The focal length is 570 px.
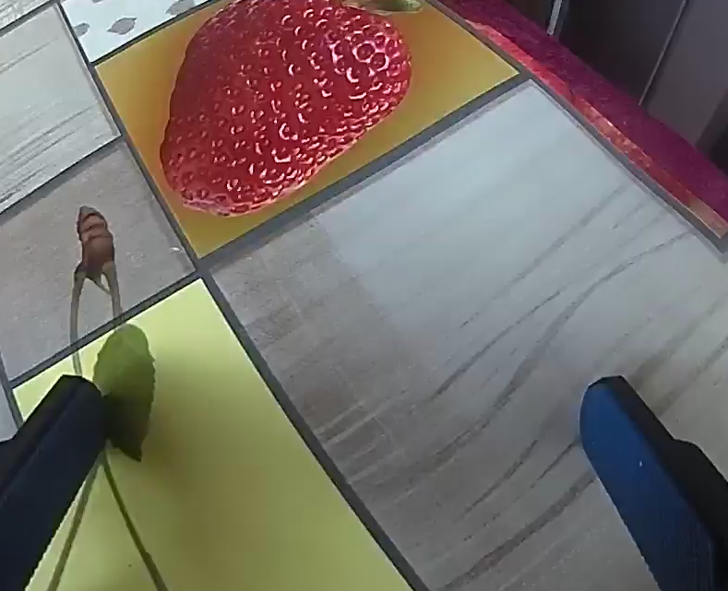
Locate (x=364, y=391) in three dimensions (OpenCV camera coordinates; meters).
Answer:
(0.000, 0.019, 0.114)

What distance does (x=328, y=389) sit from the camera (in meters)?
0.114

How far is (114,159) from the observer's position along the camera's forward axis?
137mm

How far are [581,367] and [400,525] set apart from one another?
4.9 centimetres

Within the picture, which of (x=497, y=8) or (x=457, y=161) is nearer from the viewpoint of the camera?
(x=457, y=161)

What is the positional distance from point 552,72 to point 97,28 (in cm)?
14.6

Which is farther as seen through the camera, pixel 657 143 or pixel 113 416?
pixel 657 143

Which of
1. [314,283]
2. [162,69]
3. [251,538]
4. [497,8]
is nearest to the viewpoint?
[251,538]

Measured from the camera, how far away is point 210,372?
0.115 metres

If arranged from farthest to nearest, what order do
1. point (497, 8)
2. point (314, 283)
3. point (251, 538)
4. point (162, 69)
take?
point (497, 8) > point (162, 69) > point (314, 283) > point (251, 538)

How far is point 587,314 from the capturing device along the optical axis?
11.9 cm

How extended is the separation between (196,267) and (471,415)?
0.068m

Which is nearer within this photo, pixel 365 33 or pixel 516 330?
pixel 516 330

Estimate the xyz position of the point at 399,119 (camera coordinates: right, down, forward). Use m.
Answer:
(0.009, -0.045, 0.142)

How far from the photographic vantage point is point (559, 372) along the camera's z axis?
11.5 centimetres

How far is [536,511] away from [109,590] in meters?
0.085

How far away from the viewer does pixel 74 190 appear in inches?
5.22

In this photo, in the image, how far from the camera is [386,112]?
0.468 ft

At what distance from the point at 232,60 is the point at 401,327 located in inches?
3.60

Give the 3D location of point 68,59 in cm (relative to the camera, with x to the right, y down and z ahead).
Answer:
(-9.5, -7.3, 15.3)

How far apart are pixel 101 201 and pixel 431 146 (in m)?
0.084

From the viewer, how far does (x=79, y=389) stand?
0.320 feet

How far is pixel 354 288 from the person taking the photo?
4.86 inches
